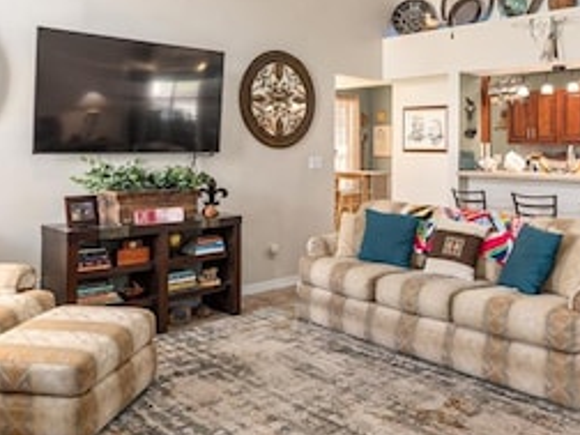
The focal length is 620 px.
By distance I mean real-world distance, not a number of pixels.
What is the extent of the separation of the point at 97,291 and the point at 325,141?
2631mm

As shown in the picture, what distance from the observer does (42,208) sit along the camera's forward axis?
4323 millimetres

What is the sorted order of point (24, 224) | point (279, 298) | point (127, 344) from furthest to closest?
point (279, 298) > point (24, 224) > point (127, 344)

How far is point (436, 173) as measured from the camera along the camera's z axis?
6812 millimetres

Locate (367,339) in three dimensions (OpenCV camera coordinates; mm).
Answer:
(519, 770, 4125)

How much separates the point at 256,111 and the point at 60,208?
185cm

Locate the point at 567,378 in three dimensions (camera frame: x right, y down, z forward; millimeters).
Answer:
(1404, 791, 3135)

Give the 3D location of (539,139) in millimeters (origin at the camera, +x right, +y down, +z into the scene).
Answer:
(2891, -922, 6861)

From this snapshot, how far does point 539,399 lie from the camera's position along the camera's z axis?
3.25 metres

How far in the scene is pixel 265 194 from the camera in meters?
5.57

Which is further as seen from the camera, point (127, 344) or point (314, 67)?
point (314, 67)

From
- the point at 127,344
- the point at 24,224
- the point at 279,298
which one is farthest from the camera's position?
the point at 279,298

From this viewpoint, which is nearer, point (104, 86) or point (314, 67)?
point (104, 86)

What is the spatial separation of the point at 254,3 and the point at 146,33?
1.10m

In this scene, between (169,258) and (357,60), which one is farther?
(357,60)

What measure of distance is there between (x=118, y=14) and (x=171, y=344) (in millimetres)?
2381

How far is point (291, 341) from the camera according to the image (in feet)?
13.8

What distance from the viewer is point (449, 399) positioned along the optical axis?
328 cm

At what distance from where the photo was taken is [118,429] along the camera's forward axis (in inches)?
118

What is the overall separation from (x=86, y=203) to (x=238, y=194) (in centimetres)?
155

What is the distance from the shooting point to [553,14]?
5.06 m

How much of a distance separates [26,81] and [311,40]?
2.67 meters

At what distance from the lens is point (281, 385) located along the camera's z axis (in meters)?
3.49
